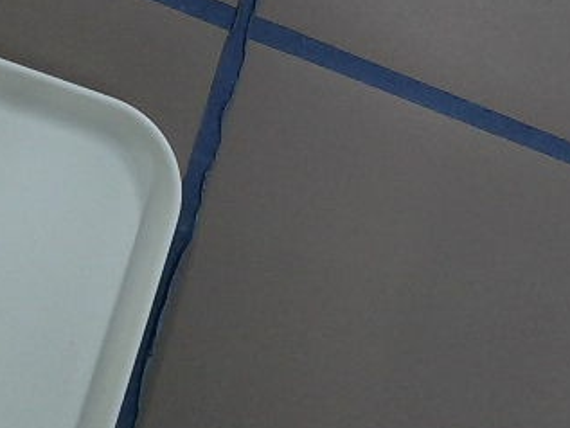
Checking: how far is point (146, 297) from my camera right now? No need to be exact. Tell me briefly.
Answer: Point (146, 297) lies at roughly 300 mm from the camera.
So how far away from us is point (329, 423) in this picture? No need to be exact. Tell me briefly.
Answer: Relative to the camera, point (329, 423) sits at a depth of 331 mm.
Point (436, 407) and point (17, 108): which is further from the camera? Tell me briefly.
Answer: Of the two, point (436, 407) and point (17, 108), the farther is point (436, 407).
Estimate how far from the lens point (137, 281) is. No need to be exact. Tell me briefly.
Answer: From where the picture was taken, point (137, 281) is about 301 mm away.
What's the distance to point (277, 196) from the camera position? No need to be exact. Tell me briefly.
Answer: The range from the camera to point (277, 196) is 328 mm.
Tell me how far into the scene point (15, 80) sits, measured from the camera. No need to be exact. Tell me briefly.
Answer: From the viewpoint of this photo, point (15, 80) is 287 mm away.
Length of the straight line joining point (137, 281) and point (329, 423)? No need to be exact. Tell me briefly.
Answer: The segment joining point (137, 281) and point (329, 423) has a length of 95 mm.
